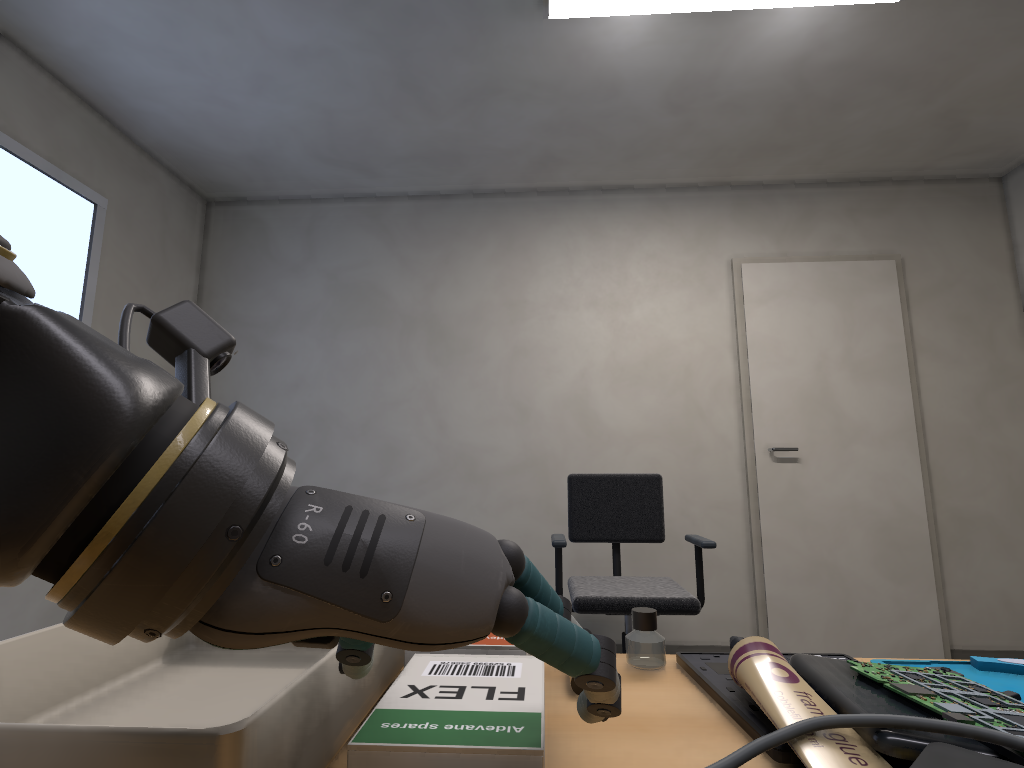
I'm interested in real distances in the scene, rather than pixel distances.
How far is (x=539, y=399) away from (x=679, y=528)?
3.192ft

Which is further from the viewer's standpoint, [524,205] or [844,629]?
[524,205]

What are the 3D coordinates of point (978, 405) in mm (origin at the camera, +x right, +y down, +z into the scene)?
(2387, 110, 2827)

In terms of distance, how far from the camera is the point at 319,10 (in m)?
1.943

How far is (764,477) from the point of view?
2.787 meters

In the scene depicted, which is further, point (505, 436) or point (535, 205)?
point (535, 205)

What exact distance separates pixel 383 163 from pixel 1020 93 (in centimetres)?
289.7

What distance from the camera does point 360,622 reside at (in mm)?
150

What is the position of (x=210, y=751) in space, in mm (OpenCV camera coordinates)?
(-94, 114, 171)

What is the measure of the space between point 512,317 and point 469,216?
653 mm

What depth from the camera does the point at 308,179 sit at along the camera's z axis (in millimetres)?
3041

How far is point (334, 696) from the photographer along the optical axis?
0.823ft

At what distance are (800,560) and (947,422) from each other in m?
1.056

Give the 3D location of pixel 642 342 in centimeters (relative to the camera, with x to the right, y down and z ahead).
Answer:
(70.5, -22.4, 298.6)

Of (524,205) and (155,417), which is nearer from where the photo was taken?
(155,417)

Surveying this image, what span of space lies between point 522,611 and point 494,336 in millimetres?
2894

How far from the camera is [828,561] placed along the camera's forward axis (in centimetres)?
270.3

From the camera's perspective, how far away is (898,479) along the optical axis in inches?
108.16

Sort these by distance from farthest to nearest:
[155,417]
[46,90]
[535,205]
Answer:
1. [535,205]
2. [46,90]
3. [155,417]

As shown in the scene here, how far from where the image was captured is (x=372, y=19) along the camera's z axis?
1981 millimetres

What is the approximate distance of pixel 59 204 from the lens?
2274mm

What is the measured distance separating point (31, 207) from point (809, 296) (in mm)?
3539

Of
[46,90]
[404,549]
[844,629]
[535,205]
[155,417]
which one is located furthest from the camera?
[535,205]
